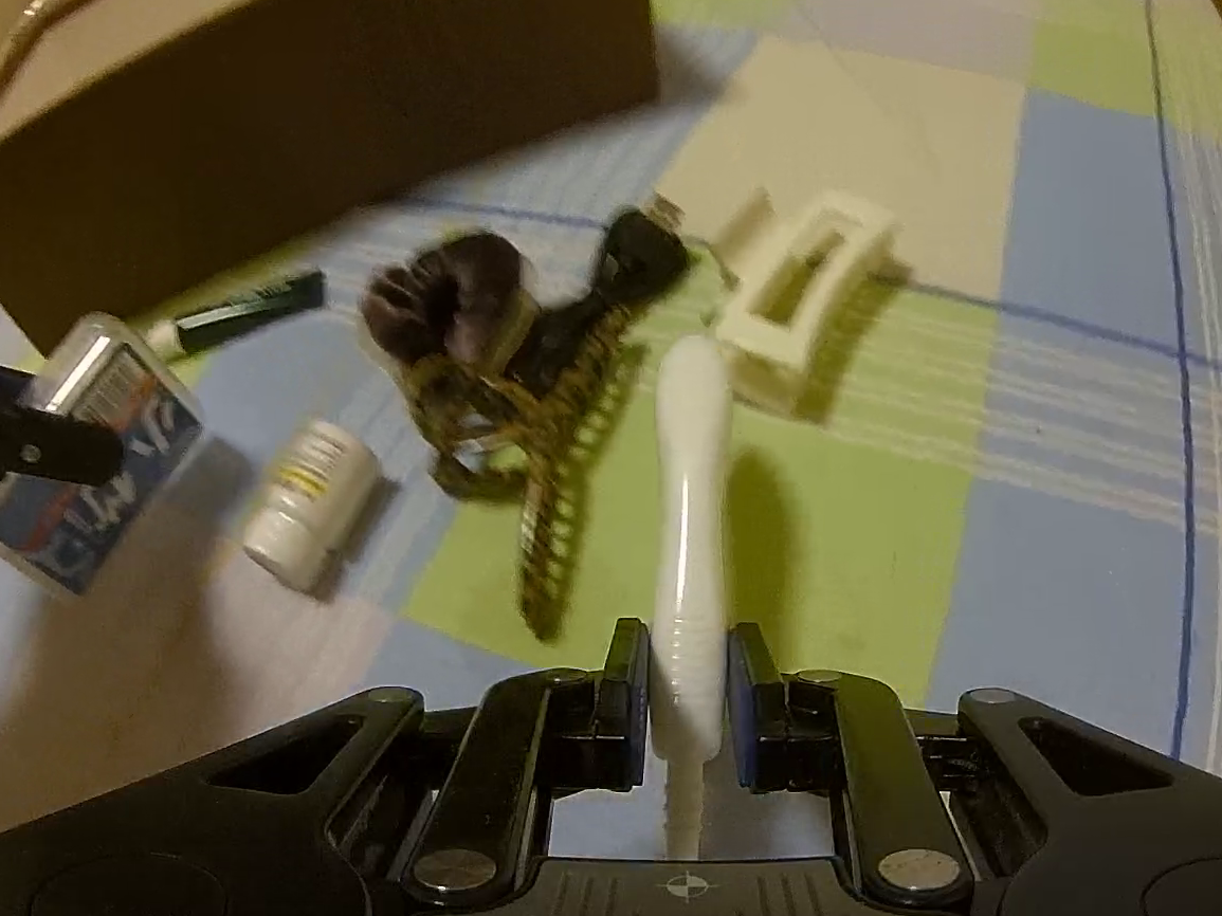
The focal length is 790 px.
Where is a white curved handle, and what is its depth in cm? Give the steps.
Position in the image: (690, 624)
Edge pixels: (655, 597), (725, 598)
Apparent size = sqrt((725 - 655)^2 + (598 - 597)^2) = 70 px
Real size: about 1.2 cm
Depth = focal length * real size / apparent size = 790 * 1.2 / 70 = 13.5 cm
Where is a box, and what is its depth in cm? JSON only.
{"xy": [425, 8], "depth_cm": 27.7}
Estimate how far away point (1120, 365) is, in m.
0.251
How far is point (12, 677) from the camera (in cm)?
21.3
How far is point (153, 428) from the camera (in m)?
0.217
